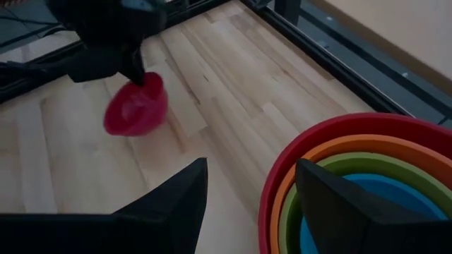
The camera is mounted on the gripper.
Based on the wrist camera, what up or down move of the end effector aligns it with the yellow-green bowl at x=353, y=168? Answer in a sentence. In the gripper's frame, the yellow-green bowl at x=353, y=168 sits relative to its pointing line, up or down, at 0.083 meters down.
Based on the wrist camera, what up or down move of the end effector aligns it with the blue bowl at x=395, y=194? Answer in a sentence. In the gripper's frame, the blue bowl at x=395, y=194 sits relative to its pointing line, up or down, at 0.104 meters down.
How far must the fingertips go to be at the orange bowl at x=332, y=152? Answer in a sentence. Distance from the claw tips to the orange bowl at x=332, y=152 is estimated at 0.192 meters.
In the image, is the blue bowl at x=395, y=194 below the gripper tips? Yes.
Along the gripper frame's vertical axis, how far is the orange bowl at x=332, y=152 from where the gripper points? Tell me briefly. It's 0.065 meters down.
